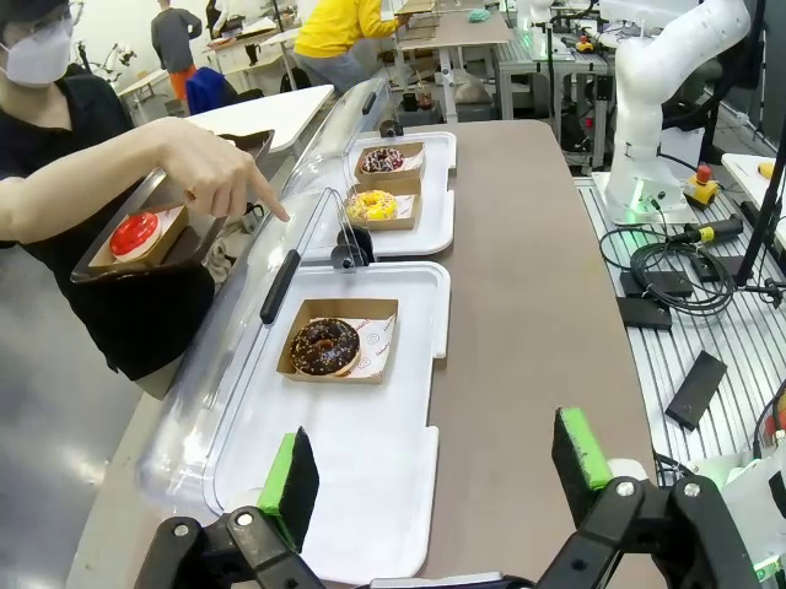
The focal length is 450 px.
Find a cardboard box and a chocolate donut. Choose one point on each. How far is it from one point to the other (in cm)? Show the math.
Cardboard box: pixel (102, 260), depth ≈ 56.2 cm
Chocolate donut: pixel (326, 349), depth ≈ 56.6 cm
Difference in the image plane ≈ 36.4 cm
Depth difference = 56.6 − 56.2 = 0.4 cm
Total distance = √(difference in the image plane² + depth difference²) = √(36.4² + 0.4²) = 36.4 cm
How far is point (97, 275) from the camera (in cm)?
53.7
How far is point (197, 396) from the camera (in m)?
0.352
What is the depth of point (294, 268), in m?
0.428
